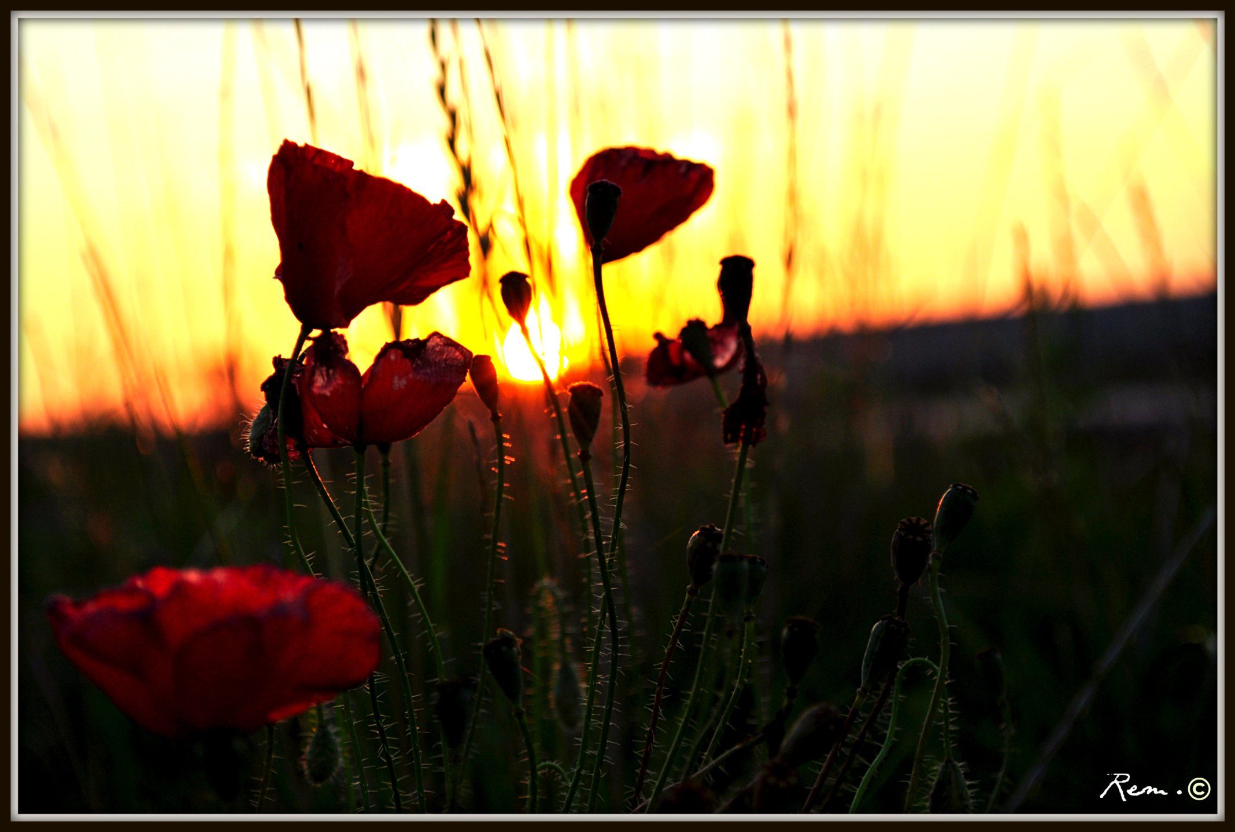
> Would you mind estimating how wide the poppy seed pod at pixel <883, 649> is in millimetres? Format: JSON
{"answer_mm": 9}
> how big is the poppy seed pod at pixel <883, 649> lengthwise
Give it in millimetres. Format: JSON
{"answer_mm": 19}
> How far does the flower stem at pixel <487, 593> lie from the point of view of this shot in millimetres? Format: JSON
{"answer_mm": 343}
